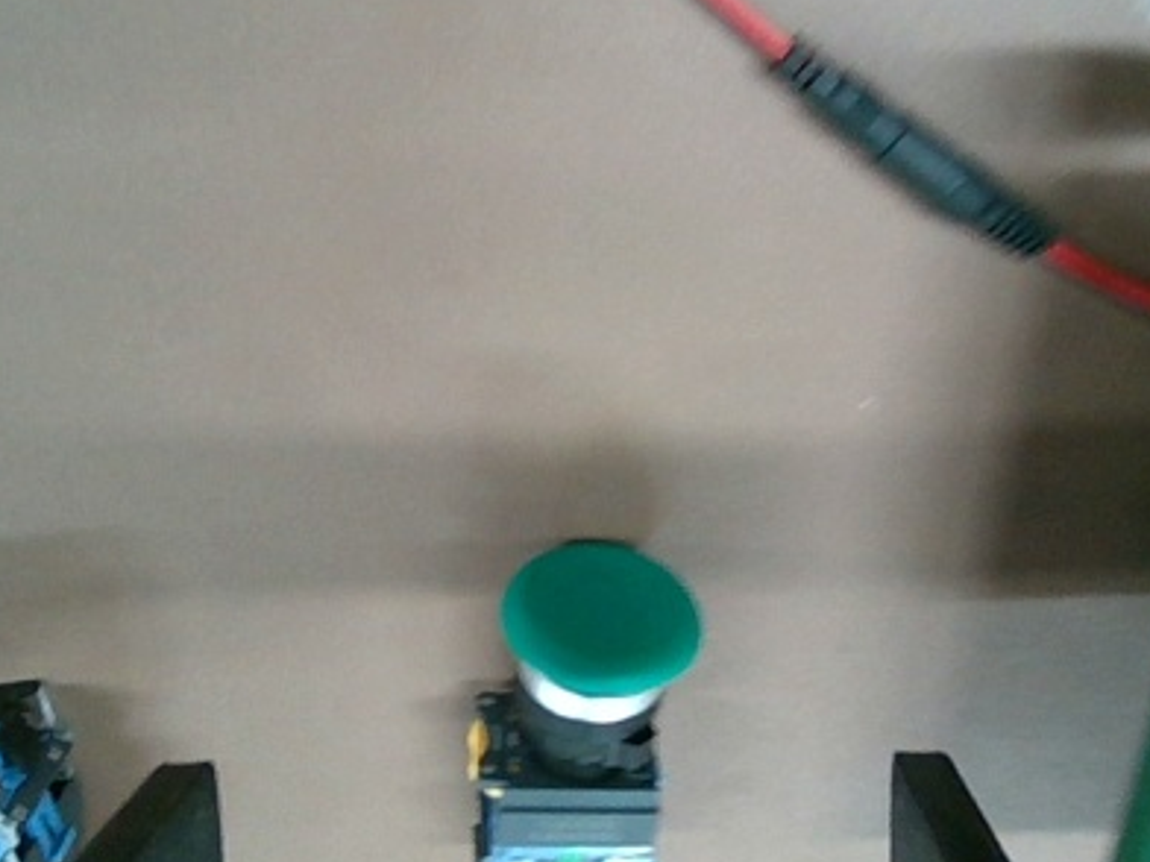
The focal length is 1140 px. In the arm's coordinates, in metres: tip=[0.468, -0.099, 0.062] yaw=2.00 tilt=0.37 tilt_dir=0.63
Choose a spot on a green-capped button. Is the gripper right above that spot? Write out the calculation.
Green-capped button: pixel (602, 620)
Going straight down, the gripper lands at: (553, 508)
Offset right in the picture ≈ 0.009 m
Offset up in the picture ≈ -0.010 m
Picture right, in the arm's axes = (cos(yaw), sin(yaw)) = (cos(2.00), sin(2.00)) = (-0.416, 0.909)
Picture up, in the arm's axes = (-sin(yaw), cos(yaw)) = (-0.909, -0.416)
Move = offset right × picture right + offset up × picture up = 0.009 × (-0.416, 0.909) + (-0.010) × (-0.909, -0.416) = (0.005, 0.012) m
New position = tip + move = (0.468, -0.099) + (0.005, 0.012) = (0.473, -0.087) m
Distance to move = √(0.005² + 0.012²) = 0.013 m
Lined up (within 0.02 m)? 0.013 < 0.02, so yes
